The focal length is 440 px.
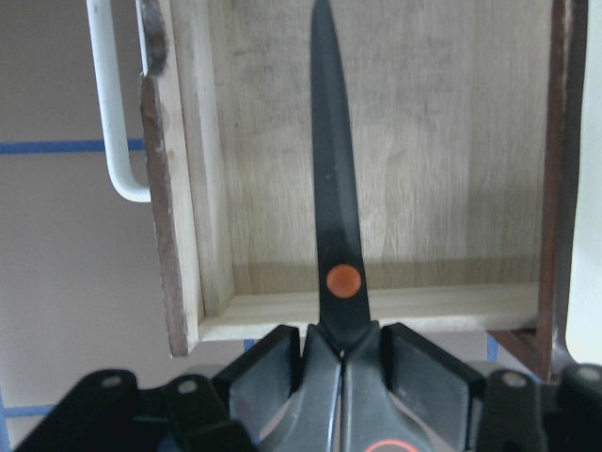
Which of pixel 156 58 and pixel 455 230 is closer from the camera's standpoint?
pixel 156 58

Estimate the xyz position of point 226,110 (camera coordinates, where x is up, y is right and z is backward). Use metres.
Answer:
(0.071, -0.051, -0.274)

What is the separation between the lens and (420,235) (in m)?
0.280

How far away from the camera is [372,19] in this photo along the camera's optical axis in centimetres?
25.9

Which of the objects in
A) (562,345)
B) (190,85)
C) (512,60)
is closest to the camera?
(562,345)

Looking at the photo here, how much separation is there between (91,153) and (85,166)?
13mm

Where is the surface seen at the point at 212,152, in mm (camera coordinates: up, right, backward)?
(43, -58, -262)

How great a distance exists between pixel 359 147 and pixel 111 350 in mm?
302

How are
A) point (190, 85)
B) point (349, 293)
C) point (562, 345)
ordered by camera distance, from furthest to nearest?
point (190, 85), point (562, 345), point (349, 293)

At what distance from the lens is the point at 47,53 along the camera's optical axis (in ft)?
1.176

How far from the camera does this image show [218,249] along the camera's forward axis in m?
0.268

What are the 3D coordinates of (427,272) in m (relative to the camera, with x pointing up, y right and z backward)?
(-0.031, 0.077, -0.284)

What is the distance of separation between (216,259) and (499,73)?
0.660 ft

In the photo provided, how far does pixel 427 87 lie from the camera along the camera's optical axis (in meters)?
0.264

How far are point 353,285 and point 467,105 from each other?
0.592ft

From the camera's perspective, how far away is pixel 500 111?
0.864ft

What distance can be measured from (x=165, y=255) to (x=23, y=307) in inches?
10.23

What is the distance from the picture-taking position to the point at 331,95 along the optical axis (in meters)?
0.132

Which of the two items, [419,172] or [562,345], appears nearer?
[562,345]

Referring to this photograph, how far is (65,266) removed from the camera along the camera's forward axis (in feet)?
1.279

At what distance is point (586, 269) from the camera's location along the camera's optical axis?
0.190m

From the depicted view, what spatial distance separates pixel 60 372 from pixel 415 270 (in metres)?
0.341

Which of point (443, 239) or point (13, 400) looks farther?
point (13, 400)
